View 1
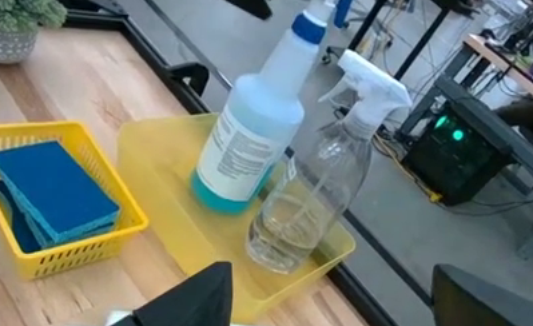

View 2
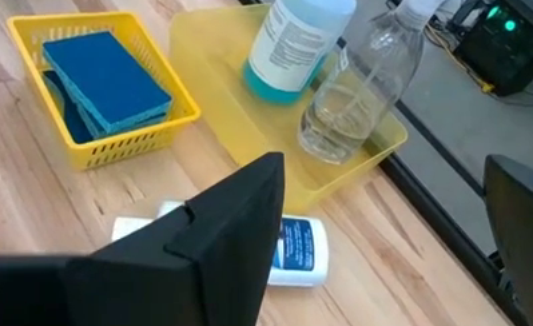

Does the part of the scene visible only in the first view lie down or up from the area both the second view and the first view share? up
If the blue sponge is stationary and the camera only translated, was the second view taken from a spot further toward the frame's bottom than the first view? yes
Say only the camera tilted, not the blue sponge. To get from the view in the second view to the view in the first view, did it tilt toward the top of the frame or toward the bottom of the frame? toward the top of the frame
